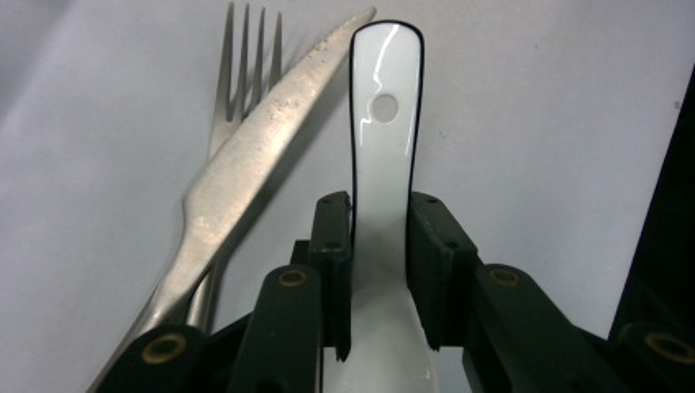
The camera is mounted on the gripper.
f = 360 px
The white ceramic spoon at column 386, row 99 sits 91 millimeters from the camera.
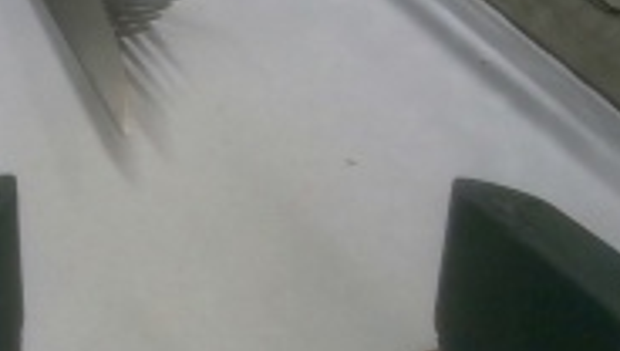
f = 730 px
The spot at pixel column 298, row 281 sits 216 millimeters from the camera.
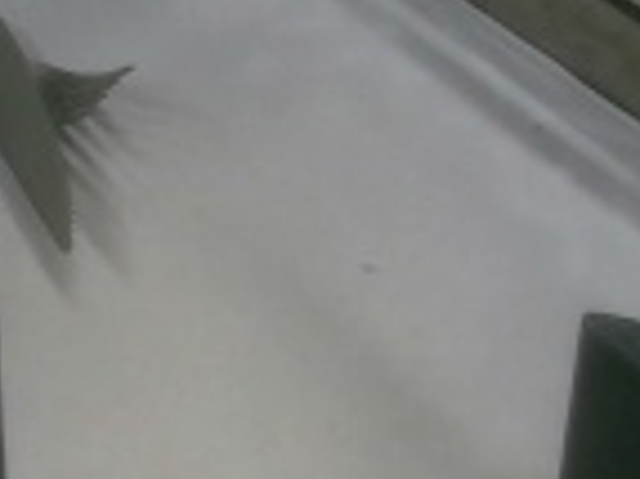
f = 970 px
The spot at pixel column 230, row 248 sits 241 millimeters from the camera.
